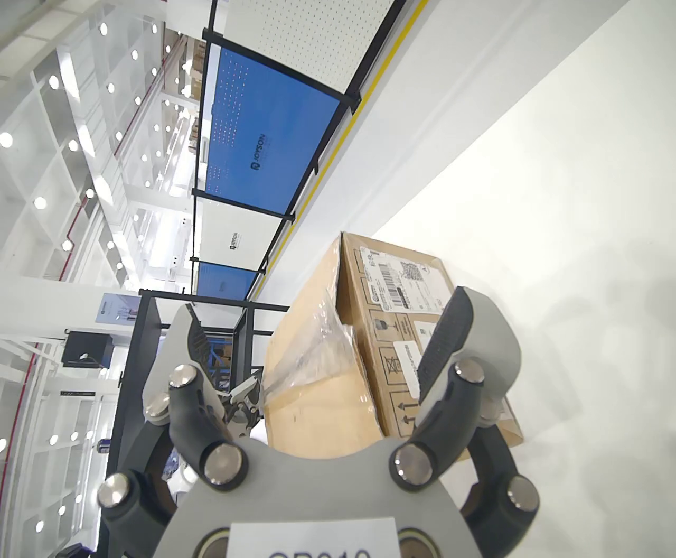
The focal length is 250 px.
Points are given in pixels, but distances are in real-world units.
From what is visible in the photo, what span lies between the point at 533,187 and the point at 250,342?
867mm

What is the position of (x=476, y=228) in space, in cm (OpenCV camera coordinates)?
(18.5, -6.2, 31.3)

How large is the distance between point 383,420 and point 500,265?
0.216 metres

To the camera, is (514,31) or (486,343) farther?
(514,31)

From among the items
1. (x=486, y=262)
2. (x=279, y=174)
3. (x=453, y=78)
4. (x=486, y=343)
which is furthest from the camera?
(x=279, y=174)

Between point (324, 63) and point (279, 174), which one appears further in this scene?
point (279, 174)

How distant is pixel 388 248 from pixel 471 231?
11.4cm

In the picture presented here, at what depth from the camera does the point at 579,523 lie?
18.4 centimetres

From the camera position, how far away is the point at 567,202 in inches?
8.92

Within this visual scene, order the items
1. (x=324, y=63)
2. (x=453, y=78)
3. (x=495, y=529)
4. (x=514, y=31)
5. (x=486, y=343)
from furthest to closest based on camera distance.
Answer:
1. (x=324, y=63)
2. (x=453, y=78)
3. (x=514, y=31)
4. (x=486, y=343)
5. (x=495, y=529)

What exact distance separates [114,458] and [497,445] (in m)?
0.886

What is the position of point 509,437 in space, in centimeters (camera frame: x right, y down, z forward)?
(17.1, 15.0, 22.9)

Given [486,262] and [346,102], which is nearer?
[486,262]

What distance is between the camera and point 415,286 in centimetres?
28.8

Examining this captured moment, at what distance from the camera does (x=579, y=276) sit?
0.702 feet

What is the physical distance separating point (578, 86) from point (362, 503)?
376mm

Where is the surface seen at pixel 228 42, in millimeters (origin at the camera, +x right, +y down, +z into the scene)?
(-671, -1598, 1606)

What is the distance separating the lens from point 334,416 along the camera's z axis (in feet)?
0.760

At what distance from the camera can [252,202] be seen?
8.794 ft

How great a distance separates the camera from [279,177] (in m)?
2.465

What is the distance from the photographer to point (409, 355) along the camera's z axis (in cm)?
22.8

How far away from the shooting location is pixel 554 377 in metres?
0.223

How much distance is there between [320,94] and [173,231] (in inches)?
155.87
